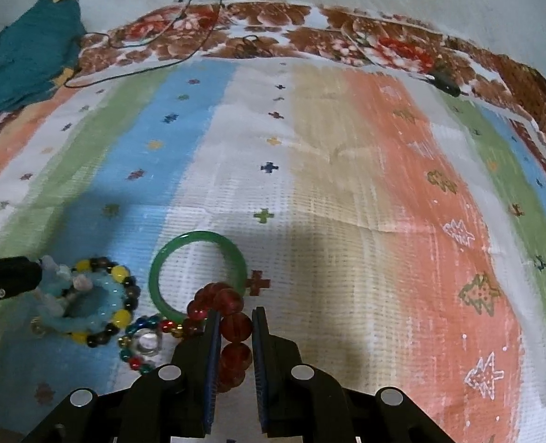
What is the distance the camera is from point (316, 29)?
59.0cm

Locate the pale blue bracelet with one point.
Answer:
[100, 299]

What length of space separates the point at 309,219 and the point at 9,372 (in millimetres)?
282

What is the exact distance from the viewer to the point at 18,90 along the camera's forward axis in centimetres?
46.2

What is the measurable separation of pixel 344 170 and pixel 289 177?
0.059 metres

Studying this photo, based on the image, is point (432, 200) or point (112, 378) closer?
point (112, 378)

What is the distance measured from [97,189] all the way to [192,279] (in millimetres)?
163

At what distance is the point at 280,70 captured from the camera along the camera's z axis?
462mm

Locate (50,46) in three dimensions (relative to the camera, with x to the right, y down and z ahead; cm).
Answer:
(-60.4, -53.2, 52.2)

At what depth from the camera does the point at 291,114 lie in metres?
0.352

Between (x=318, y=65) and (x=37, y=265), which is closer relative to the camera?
(x=37, y=265)

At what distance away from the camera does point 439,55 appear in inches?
21.26

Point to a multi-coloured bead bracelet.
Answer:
(141, 342)

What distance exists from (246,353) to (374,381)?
0.099 m

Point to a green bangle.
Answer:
[194,241]

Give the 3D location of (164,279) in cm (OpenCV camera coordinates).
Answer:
(-7.8, 4.1, 19.6)

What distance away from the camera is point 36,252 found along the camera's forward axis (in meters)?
0.207

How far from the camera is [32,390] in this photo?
127 millimetres

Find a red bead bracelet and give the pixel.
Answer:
(235, 356)

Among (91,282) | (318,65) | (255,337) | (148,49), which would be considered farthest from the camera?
(148,49)

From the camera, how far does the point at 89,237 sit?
0.726 ft
